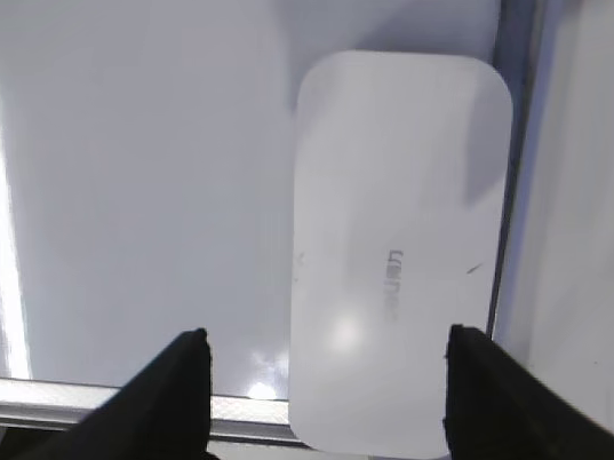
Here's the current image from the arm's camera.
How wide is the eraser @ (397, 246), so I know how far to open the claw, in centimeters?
approx. 6.0 centimeters

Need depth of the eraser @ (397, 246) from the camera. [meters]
approx. 0.168 meters

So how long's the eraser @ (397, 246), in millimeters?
approx. 132 millimeters

